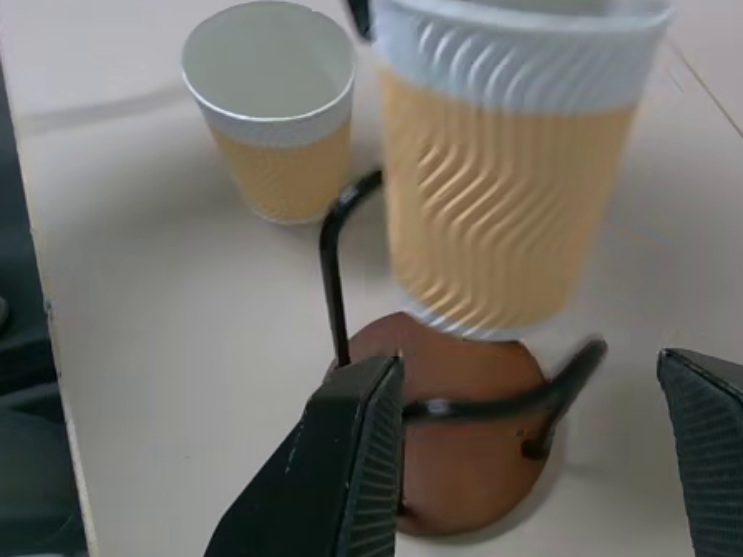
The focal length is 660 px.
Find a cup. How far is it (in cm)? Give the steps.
Position in the image: (269, 67)
Opposite edges: (216, 143), (354, 74)
Apparent span = √((354 − 216)² + (143 − 74)²) = 154 px
Real span ≈ 6.7 cm
Distance from the camera = focal length × real span ÷ apparent span = 660 × 6.7 ÷ 154 = 28.7 cm
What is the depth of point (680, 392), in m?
0.097
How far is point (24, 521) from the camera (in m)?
0.426
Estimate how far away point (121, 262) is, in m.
0.321
